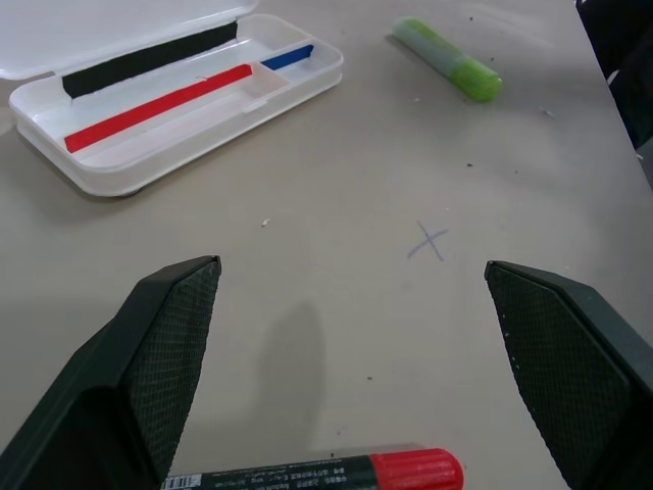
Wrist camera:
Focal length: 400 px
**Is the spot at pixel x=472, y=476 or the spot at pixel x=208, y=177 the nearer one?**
The spot at pixel x=472, y=476

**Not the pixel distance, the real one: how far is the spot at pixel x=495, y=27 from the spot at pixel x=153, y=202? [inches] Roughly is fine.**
Around 15 inches

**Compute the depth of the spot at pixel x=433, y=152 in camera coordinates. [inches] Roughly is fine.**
Around 10 inches

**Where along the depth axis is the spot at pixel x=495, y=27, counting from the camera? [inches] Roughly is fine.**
Around 15 inches

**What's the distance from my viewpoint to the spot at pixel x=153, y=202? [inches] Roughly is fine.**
Around 8 inches

